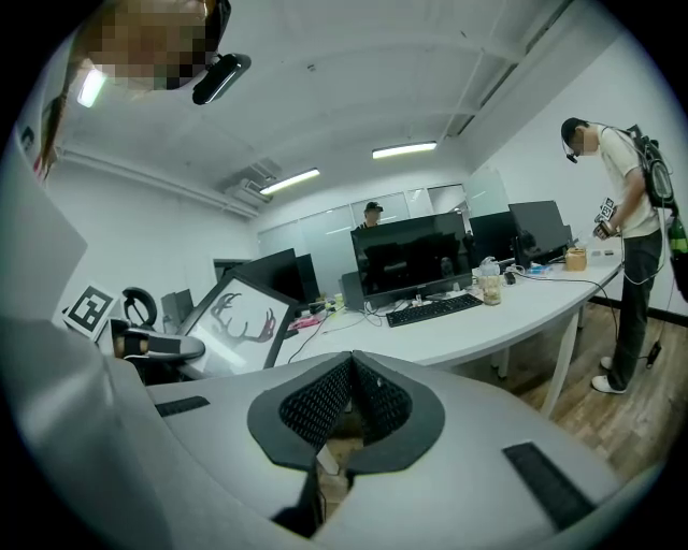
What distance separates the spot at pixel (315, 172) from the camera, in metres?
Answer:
2.513
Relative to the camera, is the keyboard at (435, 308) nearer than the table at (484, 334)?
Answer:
nope
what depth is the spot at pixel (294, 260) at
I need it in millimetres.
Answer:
866
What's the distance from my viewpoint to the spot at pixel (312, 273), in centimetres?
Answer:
124.9
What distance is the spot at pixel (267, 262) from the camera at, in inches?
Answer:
35.5
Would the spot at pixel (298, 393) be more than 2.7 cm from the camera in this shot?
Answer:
yep
